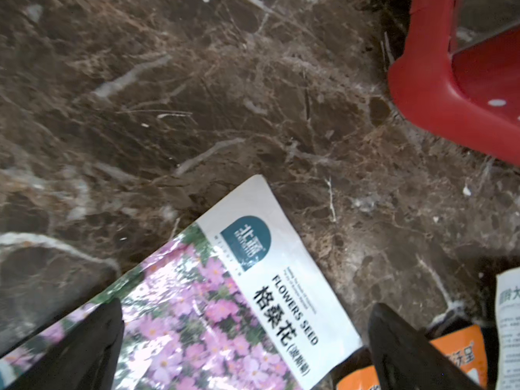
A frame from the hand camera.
Operator: Which is closer to the gripper's fingertips, the orange-back packet located at (463, 341) or the purple-flower packet located at (215, 301)?
Robot: The purple-flower packet.
